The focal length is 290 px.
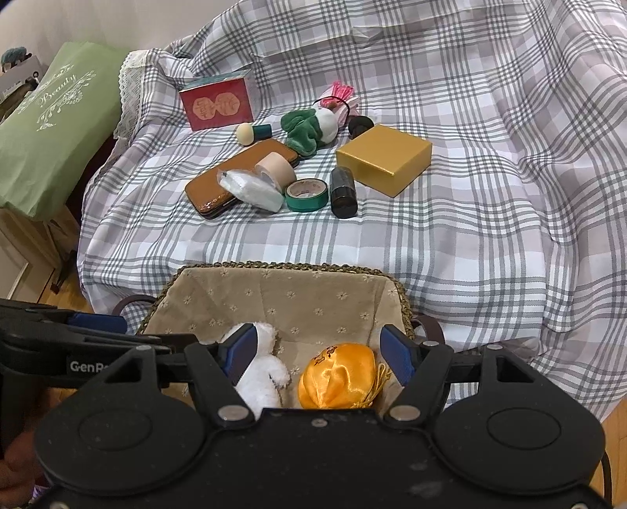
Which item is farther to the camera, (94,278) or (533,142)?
(94,278)

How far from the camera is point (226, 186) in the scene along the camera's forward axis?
0.293 meters

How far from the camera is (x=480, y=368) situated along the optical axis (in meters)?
0.079

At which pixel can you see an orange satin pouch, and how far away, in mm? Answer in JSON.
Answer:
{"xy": [338, 376], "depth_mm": 224}

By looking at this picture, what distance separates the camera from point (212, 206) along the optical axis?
12.97 inches

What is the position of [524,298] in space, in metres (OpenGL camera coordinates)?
(0.178, -0.034, -0.215)

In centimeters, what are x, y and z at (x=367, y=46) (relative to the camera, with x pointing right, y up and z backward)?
(7.5, 36.4, -39.9)

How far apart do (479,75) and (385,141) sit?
0.246 meters

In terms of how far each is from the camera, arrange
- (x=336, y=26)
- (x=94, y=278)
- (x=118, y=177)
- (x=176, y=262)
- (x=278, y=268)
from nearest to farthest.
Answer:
(x=278, y=268)
(x=176, y=262)
(x=94, y=278)
(x=336, y=26)
(x=118, y=177)

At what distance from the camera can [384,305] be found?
25.1 centimetres

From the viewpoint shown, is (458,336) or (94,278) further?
(94,278)

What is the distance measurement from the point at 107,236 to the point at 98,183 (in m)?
0.131

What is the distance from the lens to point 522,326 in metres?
0.211

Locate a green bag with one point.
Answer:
[51,129]

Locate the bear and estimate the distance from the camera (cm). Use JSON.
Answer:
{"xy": [260, 376], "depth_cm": 26.2}

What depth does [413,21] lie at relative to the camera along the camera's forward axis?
1.110 ft

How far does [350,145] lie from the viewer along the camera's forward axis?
331 mm

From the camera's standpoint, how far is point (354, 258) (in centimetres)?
27.0

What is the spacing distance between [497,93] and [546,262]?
29.2cm

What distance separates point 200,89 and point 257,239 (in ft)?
1.181
